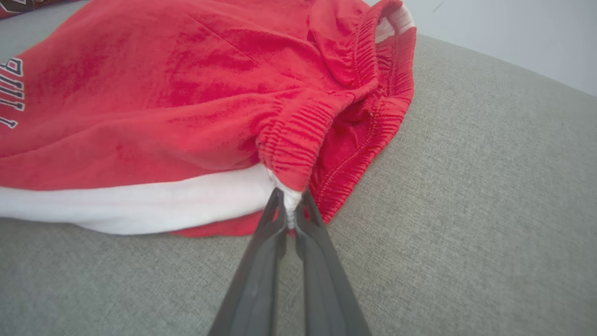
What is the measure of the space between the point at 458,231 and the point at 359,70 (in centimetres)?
11.6

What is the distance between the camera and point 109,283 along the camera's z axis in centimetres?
11.0

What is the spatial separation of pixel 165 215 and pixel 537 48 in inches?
21.65

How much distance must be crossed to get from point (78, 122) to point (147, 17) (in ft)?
0.26

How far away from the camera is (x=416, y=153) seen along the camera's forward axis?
0.476 feet

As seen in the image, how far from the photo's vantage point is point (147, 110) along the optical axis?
139 millimetres

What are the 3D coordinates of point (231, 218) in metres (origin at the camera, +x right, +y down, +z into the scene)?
(-0.037, 0.017, 0.120)

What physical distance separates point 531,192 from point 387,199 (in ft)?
0.29

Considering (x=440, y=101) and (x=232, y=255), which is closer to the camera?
(x=232, y=255)

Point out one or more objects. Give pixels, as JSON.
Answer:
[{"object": "elastic waistband", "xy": [298, 135]}]

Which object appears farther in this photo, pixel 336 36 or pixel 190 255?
pixel 336 36

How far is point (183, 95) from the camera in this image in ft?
0.48

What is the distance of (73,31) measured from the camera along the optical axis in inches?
5.37

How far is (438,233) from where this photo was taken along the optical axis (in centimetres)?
11.7

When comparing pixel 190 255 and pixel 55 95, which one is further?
pixel 55 95

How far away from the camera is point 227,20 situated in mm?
151

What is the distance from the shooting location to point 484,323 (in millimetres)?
96

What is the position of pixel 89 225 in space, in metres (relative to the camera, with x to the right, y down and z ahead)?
(-0.114, 0.021, 0.120)
